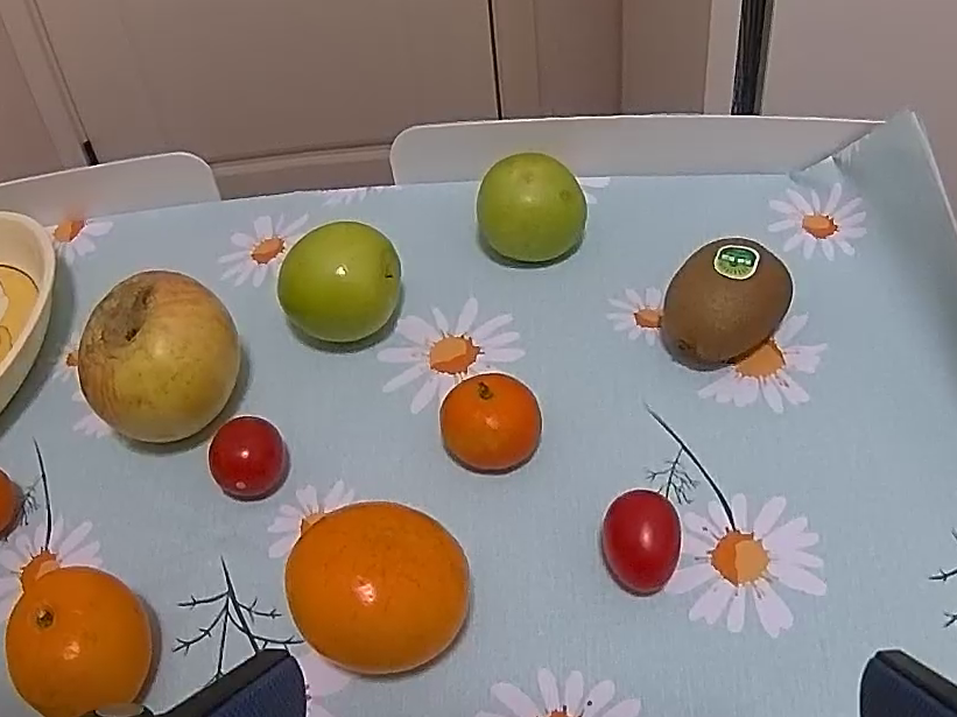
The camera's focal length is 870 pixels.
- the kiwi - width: 6.2cm
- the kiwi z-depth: 35.7cm
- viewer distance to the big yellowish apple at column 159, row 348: 31.6cm
